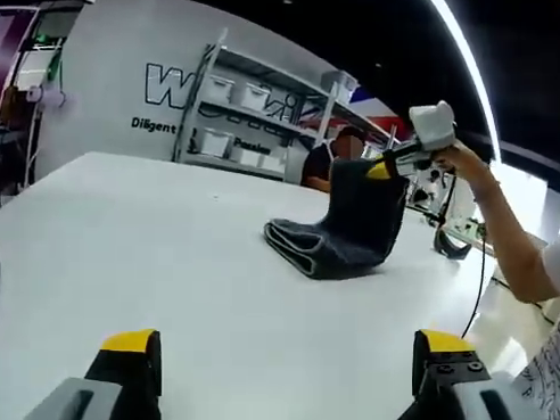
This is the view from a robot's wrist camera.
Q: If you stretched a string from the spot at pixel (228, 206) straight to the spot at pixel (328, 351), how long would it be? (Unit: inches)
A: As the crow flies, the spot at pixel (228, 206) to the spot at pixel (328, 351) is 17.4 in.
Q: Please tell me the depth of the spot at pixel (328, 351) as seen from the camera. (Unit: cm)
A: In camera coordinates, the spot at pixel (328, 351) has a depth of 19.0 cm.
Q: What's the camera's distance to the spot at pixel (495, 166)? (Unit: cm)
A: The distance from the camera to the spot at pixel (495, 166) is 418.5 cm.
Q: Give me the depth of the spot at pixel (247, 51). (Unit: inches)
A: Along the camera's viewing axis, the spot at pixel (247, 51) is 100.3 in out.
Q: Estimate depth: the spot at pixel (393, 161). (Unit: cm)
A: Seen from the camera, the spot at pixel (393, 161) lies at a depth of 39.3 cm.
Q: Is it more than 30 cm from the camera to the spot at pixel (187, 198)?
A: yep
